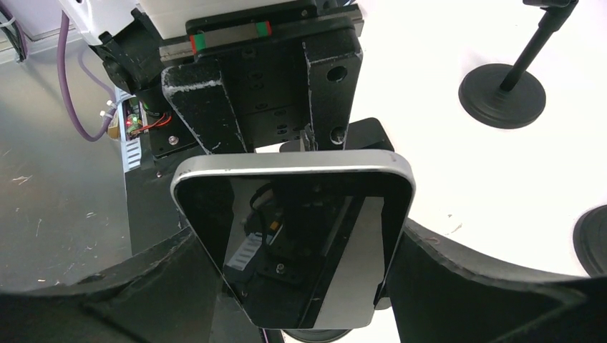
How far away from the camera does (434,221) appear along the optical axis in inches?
14.68

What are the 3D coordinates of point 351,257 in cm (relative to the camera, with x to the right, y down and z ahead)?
(1.8, 3.2, 11.9)

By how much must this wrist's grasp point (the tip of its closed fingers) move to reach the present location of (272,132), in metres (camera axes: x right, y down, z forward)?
(-0.015, -0.039, 0.011)

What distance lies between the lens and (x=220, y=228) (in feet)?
0.330

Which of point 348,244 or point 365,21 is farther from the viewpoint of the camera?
point 365,21

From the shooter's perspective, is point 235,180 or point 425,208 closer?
point 235,180

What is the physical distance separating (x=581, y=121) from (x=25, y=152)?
2.729 feet

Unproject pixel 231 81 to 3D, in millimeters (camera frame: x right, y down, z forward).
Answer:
(-29, -38, 125)

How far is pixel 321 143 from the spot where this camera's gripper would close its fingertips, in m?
0.034

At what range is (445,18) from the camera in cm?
55.3

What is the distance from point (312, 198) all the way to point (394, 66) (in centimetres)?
47.4

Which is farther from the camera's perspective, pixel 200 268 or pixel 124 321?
pixel 200 268

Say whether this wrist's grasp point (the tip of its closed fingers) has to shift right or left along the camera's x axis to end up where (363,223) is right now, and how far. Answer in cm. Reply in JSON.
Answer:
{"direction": "right", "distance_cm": 2.1}

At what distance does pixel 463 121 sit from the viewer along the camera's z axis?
44.1 centimetres

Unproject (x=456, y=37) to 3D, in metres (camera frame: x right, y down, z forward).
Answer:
(0.261, -0.235, 0.526)

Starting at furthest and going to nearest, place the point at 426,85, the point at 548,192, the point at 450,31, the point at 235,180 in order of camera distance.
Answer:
1. the point at 450,31
2. the point at 426,85
3. the point at 548,192
4. the point at 235,180

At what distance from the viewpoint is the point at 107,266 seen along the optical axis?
38.3 cm

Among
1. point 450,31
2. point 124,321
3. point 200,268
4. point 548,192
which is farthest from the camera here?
point 450,31

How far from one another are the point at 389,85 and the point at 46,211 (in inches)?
21.09

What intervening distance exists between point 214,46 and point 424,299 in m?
0.110

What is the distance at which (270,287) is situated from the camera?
0.448ft

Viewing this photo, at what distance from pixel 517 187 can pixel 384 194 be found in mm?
383

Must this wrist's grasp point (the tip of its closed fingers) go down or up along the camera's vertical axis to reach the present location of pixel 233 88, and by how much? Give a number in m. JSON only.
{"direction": "up", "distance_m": 0.054}

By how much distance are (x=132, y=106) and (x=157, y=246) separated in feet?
1.592

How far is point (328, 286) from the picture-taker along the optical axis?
0.136 meters

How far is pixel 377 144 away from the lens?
0.424m

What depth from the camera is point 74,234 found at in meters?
0.409
